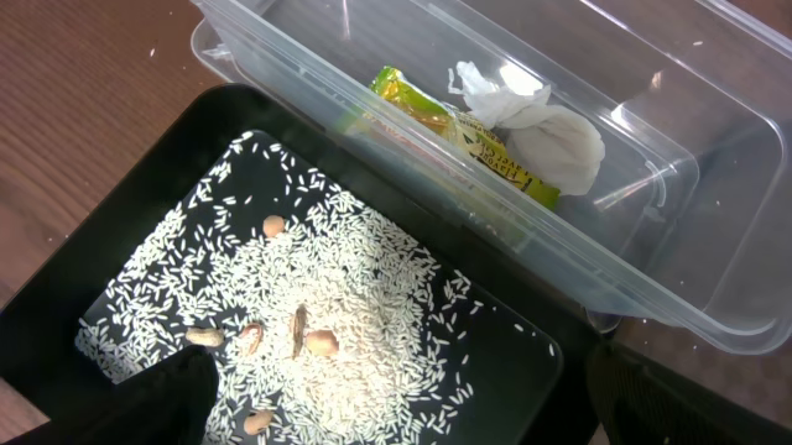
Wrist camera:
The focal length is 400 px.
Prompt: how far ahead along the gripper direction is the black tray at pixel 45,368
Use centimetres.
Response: Approx. 8.3 cm.

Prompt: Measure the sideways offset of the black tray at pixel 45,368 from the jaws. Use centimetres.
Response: From here, 18.5 cm to the left.

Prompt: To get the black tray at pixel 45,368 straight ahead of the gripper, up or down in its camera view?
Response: The answer is down.

